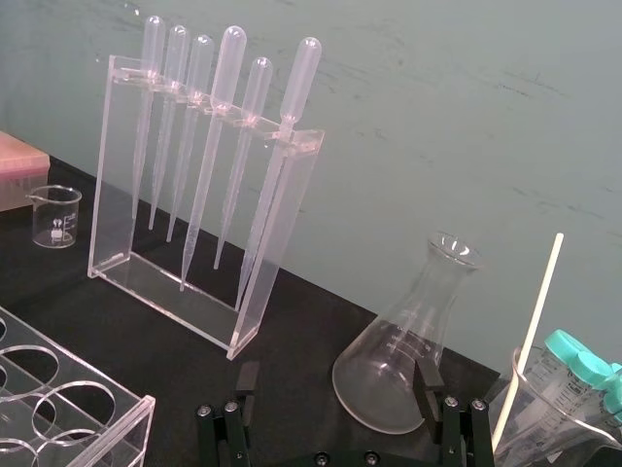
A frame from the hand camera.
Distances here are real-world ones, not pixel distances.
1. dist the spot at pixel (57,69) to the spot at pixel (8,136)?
The distance separating the spot at pixel (57,69) and the spot at pixel (8,136) is roughly 51.3 centimetres.
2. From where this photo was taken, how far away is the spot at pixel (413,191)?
The distance from the camera to the spot at pixel (413,191) is 62.6 centimetres.
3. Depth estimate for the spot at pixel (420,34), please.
In this image, the depth of the spot at pixel (420,34) is roughly 55.6 centimetres.
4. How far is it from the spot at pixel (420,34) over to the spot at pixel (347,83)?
As the crow flies, the spot at pixel (420,34) to the spot at pixel (347,83) is 12.7 centimetres.
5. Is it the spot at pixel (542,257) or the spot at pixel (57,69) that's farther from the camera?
From the camera's viewpoint, the farther of the spot at pixel (542,257) and the spot at pixel (57,69) is the spot at pixel (57,69).
